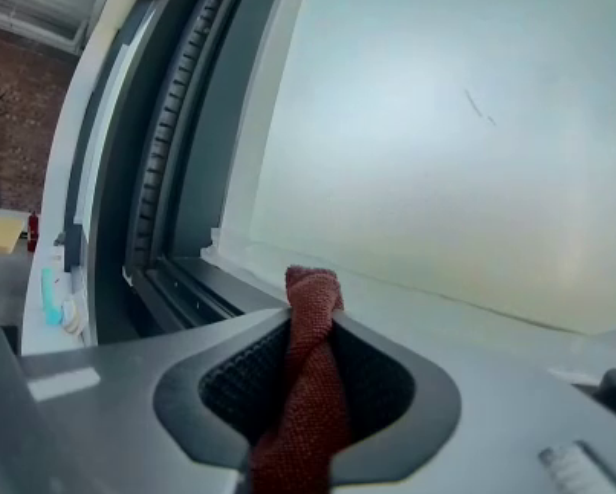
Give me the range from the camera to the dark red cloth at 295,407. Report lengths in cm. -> 9.0 cm
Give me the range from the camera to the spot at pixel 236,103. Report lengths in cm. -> 21.3 cm
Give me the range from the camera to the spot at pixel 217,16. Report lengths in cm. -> 16.0 cm
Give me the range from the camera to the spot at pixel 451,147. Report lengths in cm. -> 12.0 cm
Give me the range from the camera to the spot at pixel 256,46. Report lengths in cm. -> 20.2 cm
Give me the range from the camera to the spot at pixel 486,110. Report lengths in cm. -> 10.4 cm
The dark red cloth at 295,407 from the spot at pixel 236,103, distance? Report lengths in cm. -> 26.3 cm
